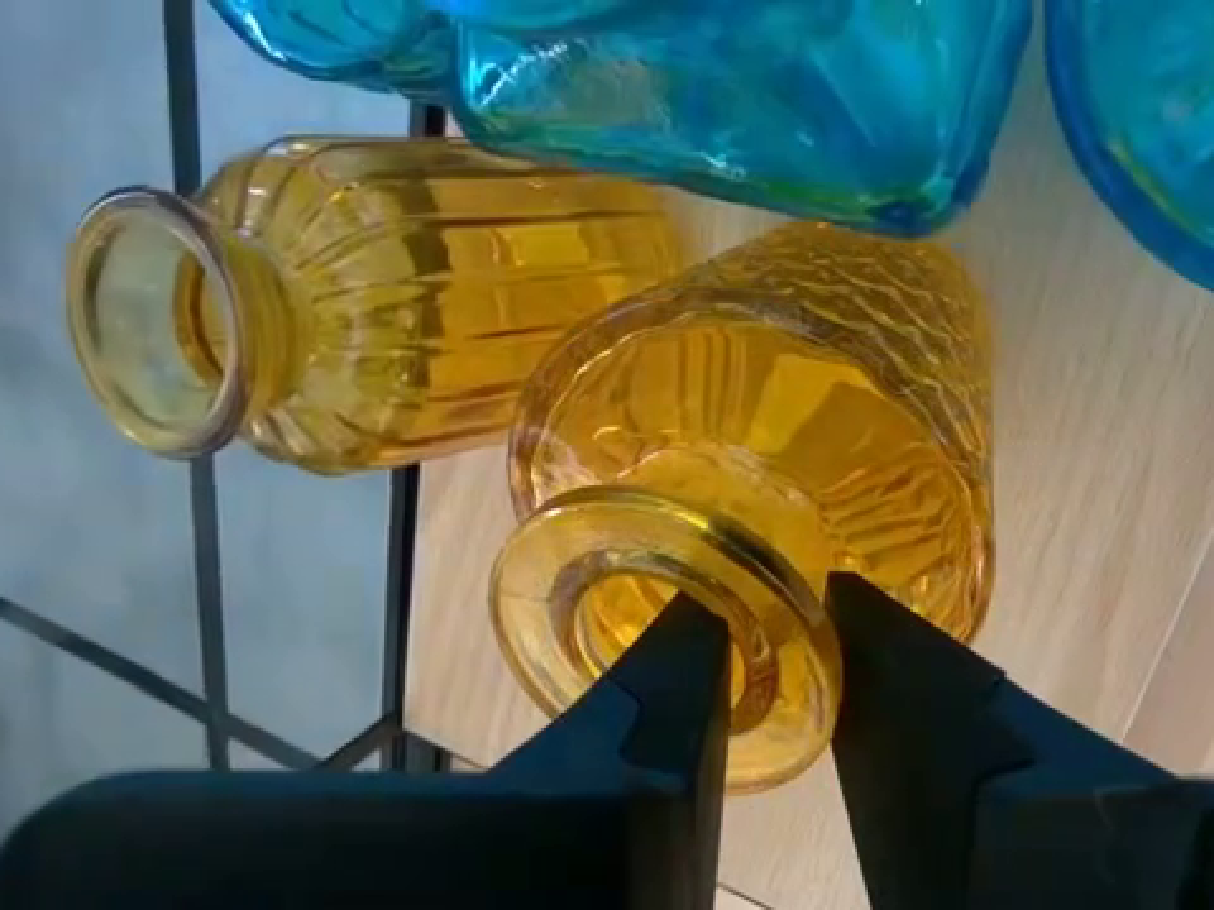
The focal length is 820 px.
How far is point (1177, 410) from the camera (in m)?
0.16
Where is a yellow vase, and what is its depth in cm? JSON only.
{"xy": [752, 438], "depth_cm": 11.0}
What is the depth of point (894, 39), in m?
0.08
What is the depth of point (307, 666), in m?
1.62
